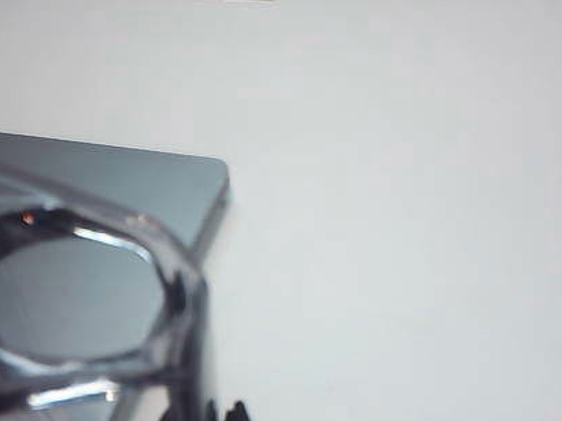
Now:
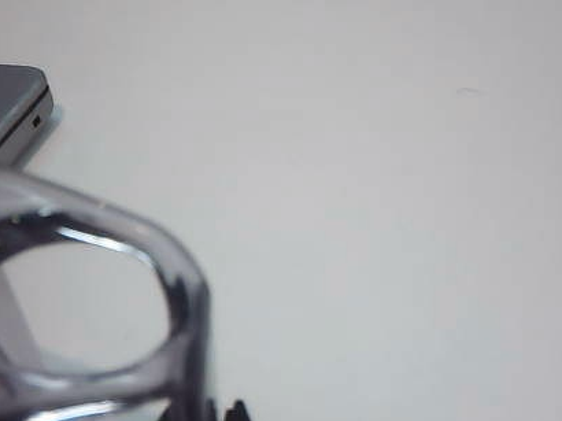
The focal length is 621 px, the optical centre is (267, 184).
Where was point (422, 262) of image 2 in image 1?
[552, 338]
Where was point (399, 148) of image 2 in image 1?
[519, 235]
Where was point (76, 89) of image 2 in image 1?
[237, 168]
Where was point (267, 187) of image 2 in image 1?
[416, 266]
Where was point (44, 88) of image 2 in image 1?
[227, 175]
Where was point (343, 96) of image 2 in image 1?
[464, 183]
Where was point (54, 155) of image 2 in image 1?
[235, 230]
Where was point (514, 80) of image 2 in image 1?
out of view
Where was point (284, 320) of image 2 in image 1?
[451, 382]
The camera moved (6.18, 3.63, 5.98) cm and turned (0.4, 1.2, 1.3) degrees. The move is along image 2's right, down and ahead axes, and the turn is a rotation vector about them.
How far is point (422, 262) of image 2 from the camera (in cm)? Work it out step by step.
Same point in image 1: (552, 338)
Lens distortion: small
With the camera's turn undone = (552, 338) rotated by (-0.4, -1.2, -1.3) degrees = (540, 335)
Disparity in x = 540 - 422 = 118 px
Pixels from centre = 540 - 267 = 273 px
Depth = (focal length * move right - pixels from centre * move ahead) / disparity = (621 * 6.18 - 273 * 5.98) / 118 = (3837.78 - 1632.54) / 118 = 2205.24 / 118 = 18.7 cm
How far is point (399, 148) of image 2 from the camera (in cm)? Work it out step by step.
Same point in image 1: (519, 235)
Lens distortion: small
With the camera's turn undone = (519, 235) rotated by (-0.4, -1.2, -1.3) degrees = (505, 233)
Disparity in x = 505 - 399 = 106 px
Pixels from centre = 505 - 267 = 238 px
Depth = (focal length * move right - pixels from centre * move ahead) / disparity = (621 * 6.18 - 238 * 5.98) / 106 = (3837.78 - 1423.24) / 106 = 2414.54 / 106 = 22.8 cm
